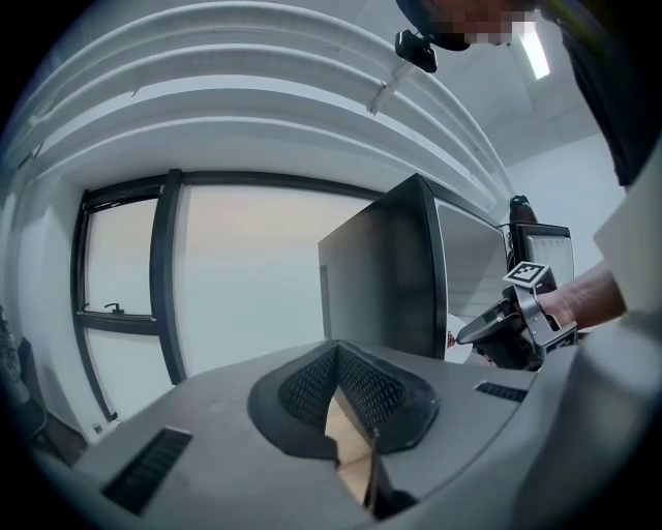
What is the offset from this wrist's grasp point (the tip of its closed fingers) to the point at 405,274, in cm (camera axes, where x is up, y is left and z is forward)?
(4.2, -7.1, 5.0)

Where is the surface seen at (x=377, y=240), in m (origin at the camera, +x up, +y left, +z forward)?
(0.032, -0.058, 0.203)

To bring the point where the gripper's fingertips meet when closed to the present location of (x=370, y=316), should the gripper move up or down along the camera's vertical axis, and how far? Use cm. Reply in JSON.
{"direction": "down", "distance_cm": 2.2}

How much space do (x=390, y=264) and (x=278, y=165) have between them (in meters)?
0.917

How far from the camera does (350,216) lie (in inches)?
42.32

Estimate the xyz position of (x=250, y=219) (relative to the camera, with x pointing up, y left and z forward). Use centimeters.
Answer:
(25.9, 47.6, 82.3)

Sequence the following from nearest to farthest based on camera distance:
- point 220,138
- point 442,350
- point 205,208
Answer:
point 442,350
point 220,138
point 205,208

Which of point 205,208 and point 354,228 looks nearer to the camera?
point 354,228

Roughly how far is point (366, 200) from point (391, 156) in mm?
366

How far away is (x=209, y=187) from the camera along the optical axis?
740mm

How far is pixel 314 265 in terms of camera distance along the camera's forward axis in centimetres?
93.6

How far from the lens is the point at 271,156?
710mm

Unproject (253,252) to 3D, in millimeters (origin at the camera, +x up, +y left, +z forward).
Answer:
(70, 442, 813)

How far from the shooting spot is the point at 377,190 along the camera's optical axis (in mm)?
1156

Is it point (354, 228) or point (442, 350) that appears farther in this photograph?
point (354, 228)

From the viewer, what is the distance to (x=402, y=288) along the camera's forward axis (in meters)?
0.164

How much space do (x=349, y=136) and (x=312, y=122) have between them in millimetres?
229

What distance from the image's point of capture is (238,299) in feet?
2.473

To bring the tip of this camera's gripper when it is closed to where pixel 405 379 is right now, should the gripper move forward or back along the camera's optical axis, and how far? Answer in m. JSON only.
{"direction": "back", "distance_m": 0.052}

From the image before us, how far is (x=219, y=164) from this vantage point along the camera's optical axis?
673 millimetres

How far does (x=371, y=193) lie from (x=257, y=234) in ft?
2.925

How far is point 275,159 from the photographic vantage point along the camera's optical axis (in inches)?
29.08

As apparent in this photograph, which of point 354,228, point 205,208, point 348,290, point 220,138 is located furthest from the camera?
point 205,208

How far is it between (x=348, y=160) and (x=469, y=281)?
0.842 meters

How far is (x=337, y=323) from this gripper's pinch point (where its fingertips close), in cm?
23.6

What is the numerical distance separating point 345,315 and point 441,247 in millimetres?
211

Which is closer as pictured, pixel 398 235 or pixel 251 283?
pixel 398 235
